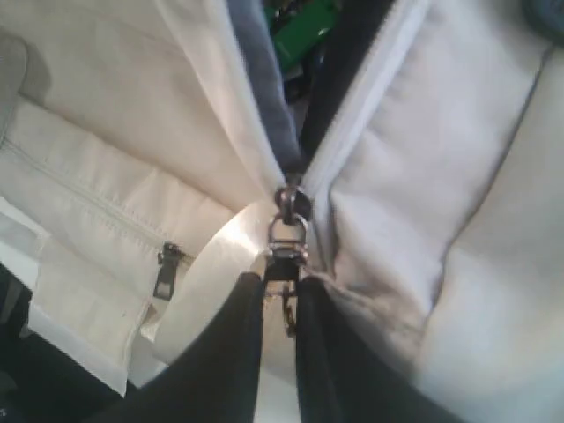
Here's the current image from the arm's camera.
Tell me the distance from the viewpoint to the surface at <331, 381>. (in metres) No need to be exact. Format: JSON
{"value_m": 0.07}
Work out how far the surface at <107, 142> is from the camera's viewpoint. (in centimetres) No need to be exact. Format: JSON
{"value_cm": 28}
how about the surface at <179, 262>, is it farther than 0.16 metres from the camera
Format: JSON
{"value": true}
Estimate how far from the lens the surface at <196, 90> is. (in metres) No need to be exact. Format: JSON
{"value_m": 0.26}
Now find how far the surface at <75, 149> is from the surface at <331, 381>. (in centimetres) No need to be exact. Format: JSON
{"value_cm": 25}
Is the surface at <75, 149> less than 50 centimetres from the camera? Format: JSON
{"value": true}
